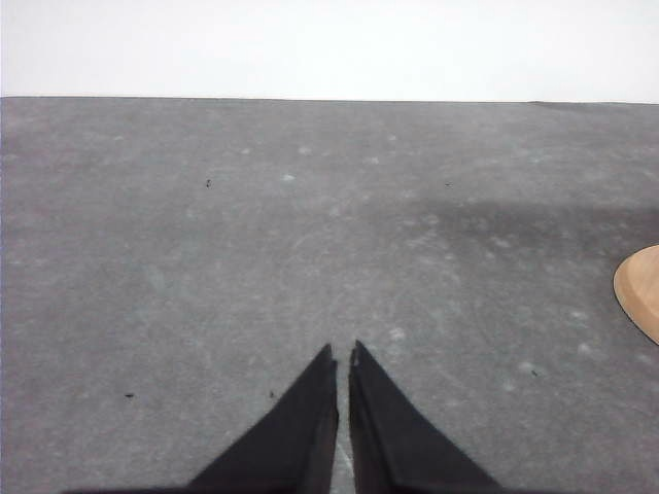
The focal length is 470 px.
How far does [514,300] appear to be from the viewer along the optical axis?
32.5 cm

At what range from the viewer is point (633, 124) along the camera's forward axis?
25.82 inches

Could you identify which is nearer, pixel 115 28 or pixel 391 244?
pixel 391 244

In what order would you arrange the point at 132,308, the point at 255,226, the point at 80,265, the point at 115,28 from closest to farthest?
the point at 132,308
the point at 80,265
the point at 255,226
the point at 115,28

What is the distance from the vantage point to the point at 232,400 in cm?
24.6

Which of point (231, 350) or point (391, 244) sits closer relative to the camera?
point (231, 350)

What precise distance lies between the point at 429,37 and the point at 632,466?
59.8cm

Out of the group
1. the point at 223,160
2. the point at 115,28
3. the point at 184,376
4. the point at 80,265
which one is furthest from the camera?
the point at 115,28

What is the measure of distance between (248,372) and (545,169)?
0.404 m

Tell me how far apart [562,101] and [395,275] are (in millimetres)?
553

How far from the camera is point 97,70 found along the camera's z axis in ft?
2.153

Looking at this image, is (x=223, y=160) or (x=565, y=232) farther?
(x=223, y=160)

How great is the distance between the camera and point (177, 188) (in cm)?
44.7

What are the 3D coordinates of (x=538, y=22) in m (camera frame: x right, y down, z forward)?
(0.275, -0.317, 0.664)

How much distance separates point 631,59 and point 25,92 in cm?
88.6

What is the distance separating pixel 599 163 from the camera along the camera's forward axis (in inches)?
21.06

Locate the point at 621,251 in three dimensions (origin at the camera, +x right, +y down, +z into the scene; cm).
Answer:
(22.5, 0.4, 38.1)

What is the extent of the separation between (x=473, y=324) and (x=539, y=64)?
55.1 cm

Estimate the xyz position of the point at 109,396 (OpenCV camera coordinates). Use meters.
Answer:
(-0.122, 0.079, 0.246)

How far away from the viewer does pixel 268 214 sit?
41.3cm

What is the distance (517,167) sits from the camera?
0.518 m

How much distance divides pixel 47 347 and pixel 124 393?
65 millimetres

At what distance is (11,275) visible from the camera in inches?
12.95
